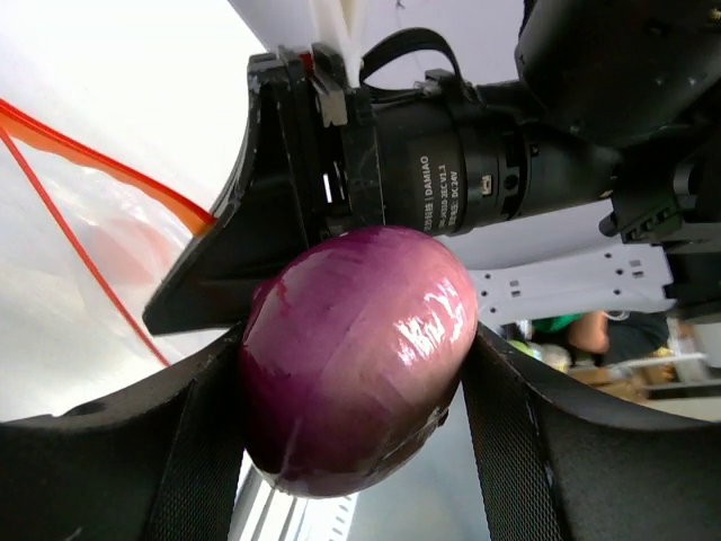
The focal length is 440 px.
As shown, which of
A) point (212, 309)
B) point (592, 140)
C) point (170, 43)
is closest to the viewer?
point (592, 140)

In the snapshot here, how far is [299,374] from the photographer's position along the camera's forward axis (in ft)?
0.307

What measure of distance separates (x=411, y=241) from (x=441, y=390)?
0.037 metres

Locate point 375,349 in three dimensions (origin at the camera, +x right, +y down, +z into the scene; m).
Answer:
(0.002, 0.016, 0.095)

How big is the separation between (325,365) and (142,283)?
319mm

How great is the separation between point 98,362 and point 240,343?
26.2 cm

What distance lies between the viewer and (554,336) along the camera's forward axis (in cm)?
162.9

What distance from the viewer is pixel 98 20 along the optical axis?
15.23 inches

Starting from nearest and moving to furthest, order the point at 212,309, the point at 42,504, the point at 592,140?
the point at 42,504 < the point at 592,140 < the point at 212,309

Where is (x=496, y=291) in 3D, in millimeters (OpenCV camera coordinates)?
(130, 17, 435)

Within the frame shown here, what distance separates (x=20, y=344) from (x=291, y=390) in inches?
11.23

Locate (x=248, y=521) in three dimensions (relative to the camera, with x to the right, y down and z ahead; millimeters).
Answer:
(-101, 215, 380)

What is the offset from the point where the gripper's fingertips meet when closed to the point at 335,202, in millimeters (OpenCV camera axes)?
(-8, -43, 5)

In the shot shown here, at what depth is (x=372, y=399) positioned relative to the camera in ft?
0.309

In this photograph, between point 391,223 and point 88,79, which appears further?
point 88,79

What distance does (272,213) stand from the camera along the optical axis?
164 millimetres

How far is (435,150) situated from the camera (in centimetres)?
15.4

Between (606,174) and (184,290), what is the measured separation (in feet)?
0.587

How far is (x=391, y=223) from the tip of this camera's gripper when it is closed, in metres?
0.040

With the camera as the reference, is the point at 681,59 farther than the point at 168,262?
No

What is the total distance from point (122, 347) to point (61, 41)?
256mm

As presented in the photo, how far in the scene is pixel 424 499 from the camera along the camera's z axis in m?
0.578

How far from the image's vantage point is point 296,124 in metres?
0.139

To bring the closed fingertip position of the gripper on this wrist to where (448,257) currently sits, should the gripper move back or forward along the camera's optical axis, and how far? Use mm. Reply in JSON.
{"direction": "back", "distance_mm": 32}

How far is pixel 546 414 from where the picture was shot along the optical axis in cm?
7.6

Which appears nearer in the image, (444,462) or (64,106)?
(64,106)

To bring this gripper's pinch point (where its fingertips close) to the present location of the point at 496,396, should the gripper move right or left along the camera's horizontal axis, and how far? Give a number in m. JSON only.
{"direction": "right", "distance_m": 0.033}
